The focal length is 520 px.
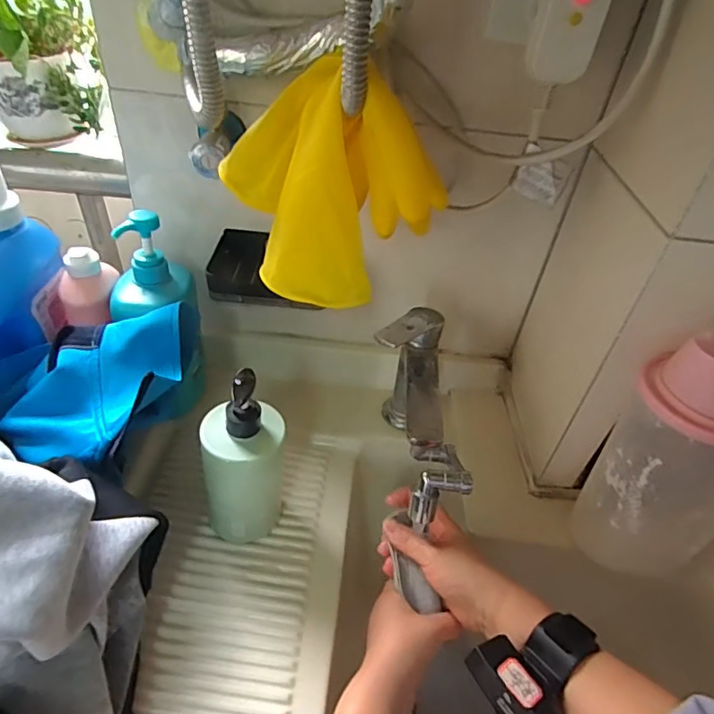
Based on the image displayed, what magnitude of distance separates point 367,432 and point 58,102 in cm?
53.7

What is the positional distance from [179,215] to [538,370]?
0.455m

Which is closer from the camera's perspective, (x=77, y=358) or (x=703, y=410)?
(x=703, y=410)

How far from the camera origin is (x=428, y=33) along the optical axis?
474 mm

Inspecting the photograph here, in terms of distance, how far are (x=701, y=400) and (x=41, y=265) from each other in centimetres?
59.9

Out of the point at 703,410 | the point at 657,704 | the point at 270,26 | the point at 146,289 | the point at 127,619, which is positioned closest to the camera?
the point at 657,704

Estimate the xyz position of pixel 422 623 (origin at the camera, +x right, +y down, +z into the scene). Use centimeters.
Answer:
(5.5, 22.1, 43.0)

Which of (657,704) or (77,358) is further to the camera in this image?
(77,358)

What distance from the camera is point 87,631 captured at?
1.260 feet

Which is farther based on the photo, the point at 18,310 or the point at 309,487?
the point at 309,487

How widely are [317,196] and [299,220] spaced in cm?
2.4

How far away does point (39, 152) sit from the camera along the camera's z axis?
0.644 m

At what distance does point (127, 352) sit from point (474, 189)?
14.95 inches

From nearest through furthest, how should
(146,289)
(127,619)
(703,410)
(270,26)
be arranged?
(703,410)
(127,619)
(270,26)
(146,289)

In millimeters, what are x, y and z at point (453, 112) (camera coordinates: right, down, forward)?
(91, -231, 491)

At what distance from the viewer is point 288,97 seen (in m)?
0.379

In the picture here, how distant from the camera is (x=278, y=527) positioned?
0.541m

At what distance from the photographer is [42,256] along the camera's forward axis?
530 millimetres

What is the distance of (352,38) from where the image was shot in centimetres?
29.4

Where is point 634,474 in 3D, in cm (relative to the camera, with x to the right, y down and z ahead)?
(22.7, 9.6, 42.4)

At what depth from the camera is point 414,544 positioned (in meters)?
0.453

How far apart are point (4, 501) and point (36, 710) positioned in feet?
0.500

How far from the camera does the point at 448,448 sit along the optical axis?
19.90 inches
